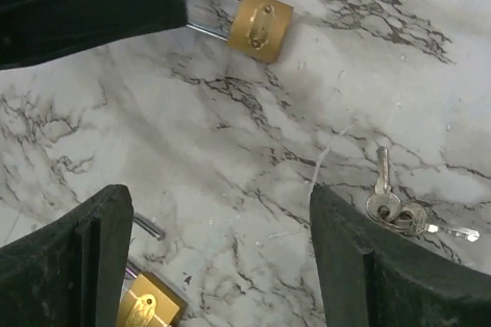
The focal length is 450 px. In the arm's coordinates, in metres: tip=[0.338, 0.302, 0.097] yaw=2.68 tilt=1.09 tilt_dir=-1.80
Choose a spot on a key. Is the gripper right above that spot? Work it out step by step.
Key: pixel (384, 203)
Going straight down, the gripper lands at: (296, 201)
Error right in the image ≈ 0.041 m
Error up in the image ≈ -0.002 m
Image right, in the arm's axes = (cos(yaw), sin(yaw)) = (cos(2.68), sin(2.68)) = (-0.895, 0.445)
Image up, in the arm's axes = (-sin(yaw), cos(yaw)) = (-0.445, -0.895)
Move = error right × image right + error up × image up = 0.041 × (-0.895, 0.445) + (-0.002) × (-0.445, -0.895) = (-0.036, 0.020) m
New position = tip + move = (0.338, 0.302) + (-0.036, 0.020) = (0.302, 0.322) m
Distance to move = √((-0.036)² + 0.020²) = 0.041 m
Lined up (within 0.02 m)? 0.041 ≥ 0.02, so no
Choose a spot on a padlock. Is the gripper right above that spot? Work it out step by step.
Padlock: pixel (150, 306)
Going straight down, the gripper lands at: (296, 201)
Error right in the image ≈ -0.081 m
Error up in the image ≈ -0.054 m
Image right, in the arm's axes = (cos(yaw), sin(yaw)) = (cos(2.68), sin(2.68)) = (-0.895, 0.445)
Image up, in the arm's axes = (-sin(yaw), cos(yaw)) = (-0.445, -0.895)
Move = error right × image right + error up × image up = -0.081 × (-0.895, 0.445) + (-0.054) × (-0.445, -0.895) = (0.097, 0.012) m
New position = tip + move = (0.338, 0.302) + (0.097, 0.012) = (0.435, 0.314) m
Distance to move = √(0.097² + 0.012²) = 0.098 m
Lined up (within 0.02 m)? 0.098 ≥ 0.02, so no
